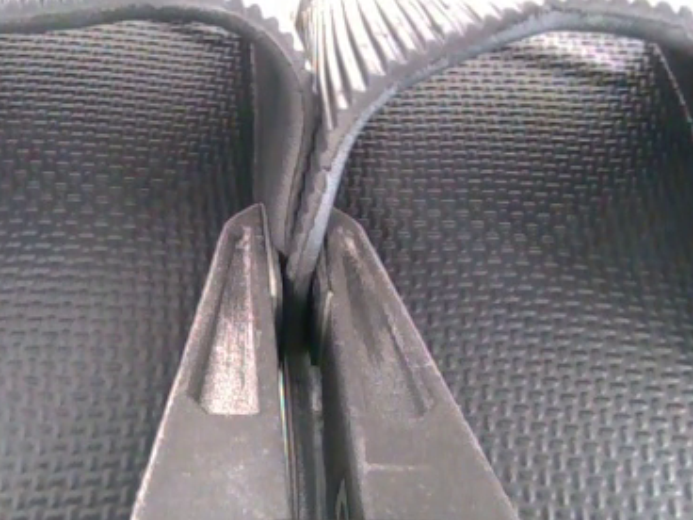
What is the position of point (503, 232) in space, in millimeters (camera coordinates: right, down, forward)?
(40, -7, 169)

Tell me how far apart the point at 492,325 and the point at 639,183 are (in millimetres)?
63

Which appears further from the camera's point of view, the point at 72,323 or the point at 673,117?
the point at 673,117

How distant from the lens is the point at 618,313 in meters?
0.168

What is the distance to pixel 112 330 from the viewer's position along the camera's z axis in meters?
0.135

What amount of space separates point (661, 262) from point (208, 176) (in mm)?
121

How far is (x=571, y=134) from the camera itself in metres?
0.184

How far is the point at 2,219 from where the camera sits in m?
0.141

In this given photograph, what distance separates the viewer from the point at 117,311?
0.451 feet

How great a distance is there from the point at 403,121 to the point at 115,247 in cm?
8.5

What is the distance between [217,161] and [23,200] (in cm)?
5.0

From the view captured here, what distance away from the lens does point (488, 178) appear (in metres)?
0.174

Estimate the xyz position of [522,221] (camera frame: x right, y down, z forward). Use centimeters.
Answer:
(4.5, -1.0, 17.1)

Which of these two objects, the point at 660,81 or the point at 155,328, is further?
the point at 660,81

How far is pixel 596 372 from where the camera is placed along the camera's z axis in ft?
0.528

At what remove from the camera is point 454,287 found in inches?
6.28
